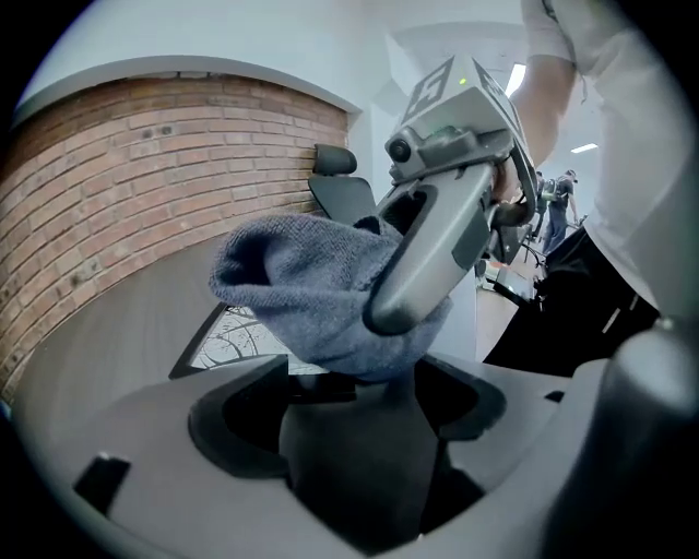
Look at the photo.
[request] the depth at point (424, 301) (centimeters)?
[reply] 8.8 centimeters.
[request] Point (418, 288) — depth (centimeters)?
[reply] 8.4 centimeters.
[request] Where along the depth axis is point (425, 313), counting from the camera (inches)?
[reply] Roughly 3.6 inches.
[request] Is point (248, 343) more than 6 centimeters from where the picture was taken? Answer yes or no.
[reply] yes
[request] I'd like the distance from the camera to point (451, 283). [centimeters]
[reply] About 8.8 centimeters from the camera.
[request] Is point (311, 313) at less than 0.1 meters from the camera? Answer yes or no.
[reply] yes
